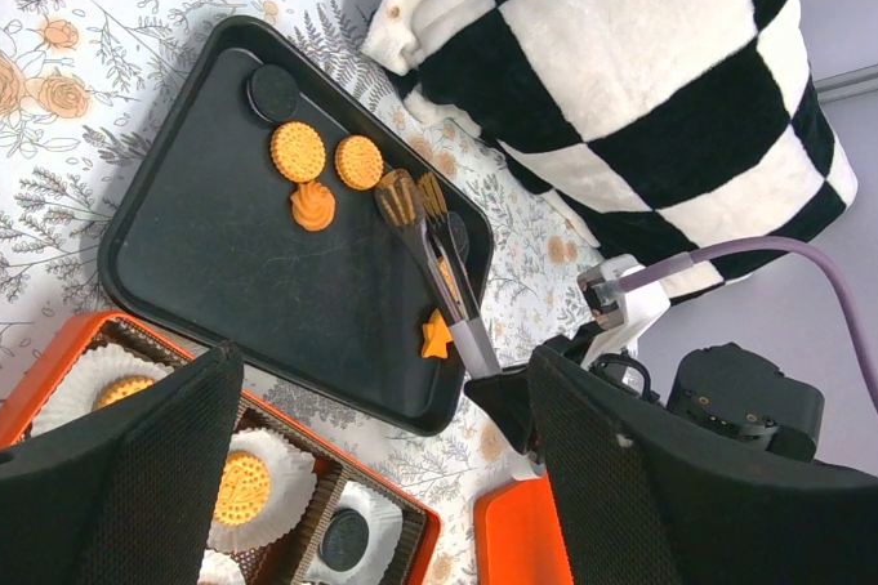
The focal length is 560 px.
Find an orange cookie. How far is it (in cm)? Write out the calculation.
Position in the image: (298, 153)
Edges: (298, 121), (298, 182)
Size in the image = 182 - 121 = 61 px
Actual size ~ 5.0 cm
Distance = focal length * actual size / size in the image = 560 * 5.0 / 61 = 45.9 cm
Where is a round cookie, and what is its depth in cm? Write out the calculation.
Position in the image: (245, 478)
Edges: (236, 524), (252, 455)
Size in the image = sqrt((252 - 236)**2 + (524 - 455)**2) = 71 px
Actual size ~ 4.7 cm
Distance = focal length * actual size / size in the image = 560 * 4.7 / 71 = 37.1 cm
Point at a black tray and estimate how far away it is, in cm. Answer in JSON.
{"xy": [215, 268], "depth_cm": 40.2}
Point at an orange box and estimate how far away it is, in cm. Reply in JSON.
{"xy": [89, 330], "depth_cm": 28.8}
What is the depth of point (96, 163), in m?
0.351
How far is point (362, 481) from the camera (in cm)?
43.4
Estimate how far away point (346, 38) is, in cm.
50.4
